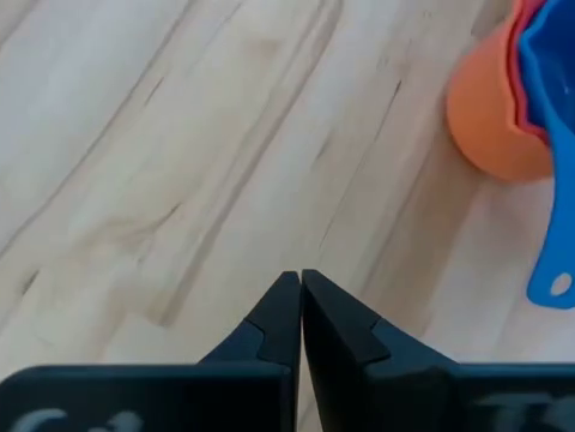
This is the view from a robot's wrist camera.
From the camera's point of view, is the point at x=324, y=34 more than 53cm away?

No.

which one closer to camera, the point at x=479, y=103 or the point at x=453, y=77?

point at x=479, y=103

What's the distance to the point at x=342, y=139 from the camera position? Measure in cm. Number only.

20.8

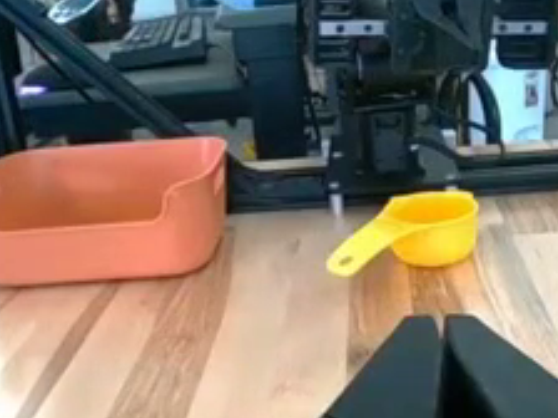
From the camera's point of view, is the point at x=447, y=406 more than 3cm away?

Yes.

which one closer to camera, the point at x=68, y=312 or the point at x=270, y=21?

point at x=68, y=312

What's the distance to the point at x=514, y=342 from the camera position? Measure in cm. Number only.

48.9

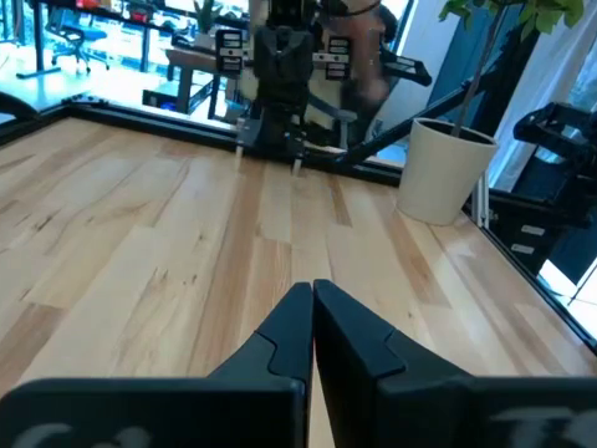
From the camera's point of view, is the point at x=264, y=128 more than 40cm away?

Yes.

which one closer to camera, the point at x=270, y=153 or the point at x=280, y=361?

point at x=280, y=361

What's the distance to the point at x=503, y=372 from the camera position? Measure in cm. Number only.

36.3

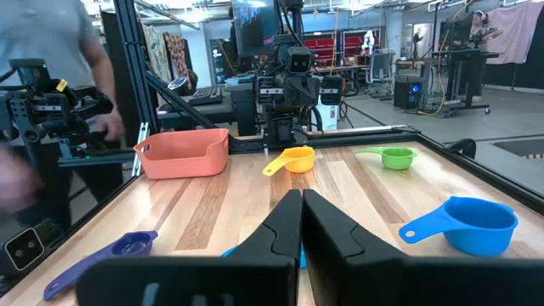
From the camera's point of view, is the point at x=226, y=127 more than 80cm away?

Yes.

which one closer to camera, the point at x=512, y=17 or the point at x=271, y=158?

point at x=271, y=158

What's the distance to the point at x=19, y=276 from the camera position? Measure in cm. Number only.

35.0

